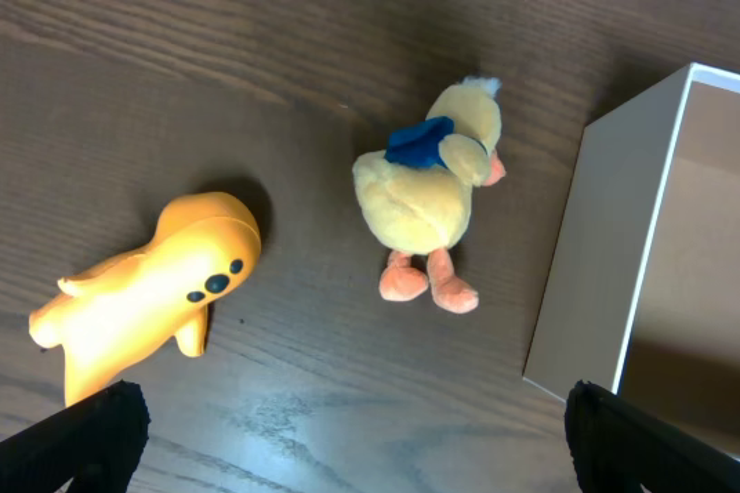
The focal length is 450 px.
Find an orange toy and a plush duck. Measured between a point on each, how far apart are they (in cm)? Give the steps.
Orange toy: at (131, 304), depth ≈ 24.6 cm
Plush duck: at (417, 178), depth ≈ 25.6 cm
Offset across the image ≈ 17.3 cm
Depth offset = 25.6 - 24.6 = 1.0 cm
Distance = √(offset across the image² + depth offset²) = √(17.3² + 1.0²) = 17.3 cm
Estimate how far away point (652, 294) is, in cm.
31.6
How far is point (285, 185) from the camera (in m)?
0.314
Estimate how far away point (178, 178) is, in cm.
31.3
